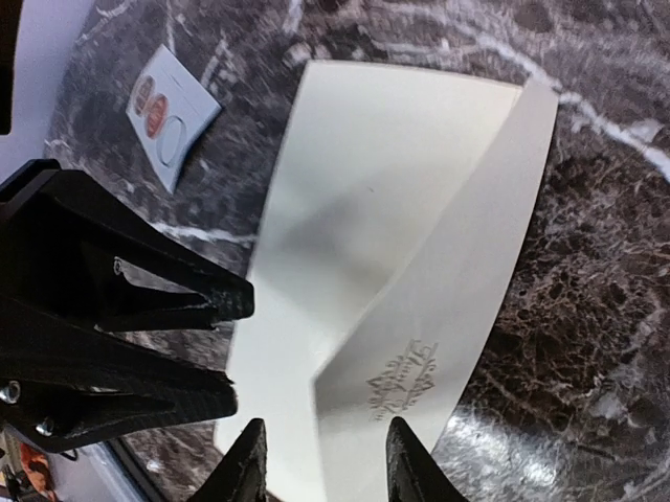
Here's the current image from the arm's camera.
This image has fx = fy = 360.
am i right that the surface at (468, 408) is further from camera than the surface at (156, 108)
(A) No
(B) Yes
-> (A) No
Is the surface at (157, 226) nearer to the camera than the surface at (43, 84), or the other way round?
(A) the surface at (43, 84)
(B) the surface at (157, 226)
-> (B) the surface at (157, 226)
Check whether the surface at (73, 27) lies at a greater depth than the surface at (178, 149).
(A) Yes
(B) No
-> (A) Yes
What distance separates the surface at (178, 149) from the surface at (270, 144)?
(A) 4.4 cm
(B) 7.6 cm
(C) 2.6 cm
-> (B) 7.6 cm
is the camera less than 8 cm away from the surface at (270, 144)
(A) No
(B) Yes
-> (A) No
